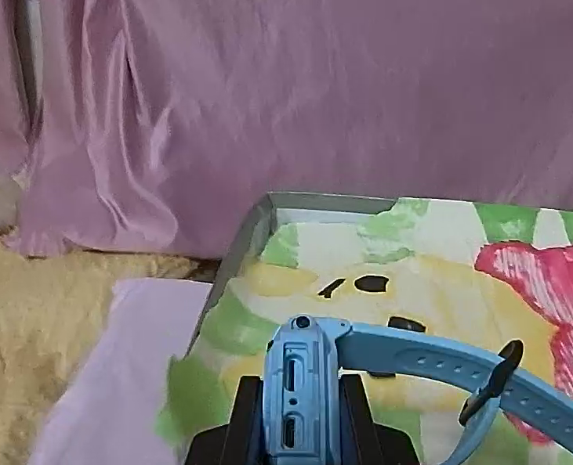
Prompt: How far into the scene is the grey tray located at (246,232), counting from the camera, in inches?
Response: 12.5 in

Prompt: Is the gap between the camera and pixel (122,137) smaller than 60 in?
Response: yes

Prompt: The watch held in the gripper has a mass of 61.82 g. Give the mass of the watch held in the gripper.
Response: The watch has a mass of 61.82 g.

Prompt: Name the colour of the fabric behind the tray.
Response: The fabric behind the tray is a dusty purple.

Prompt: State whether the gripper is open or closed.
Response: The gripper is closed around the watch.

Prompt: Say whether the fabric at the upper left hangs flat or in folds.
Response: The fabric at the upper left hangs in folds.

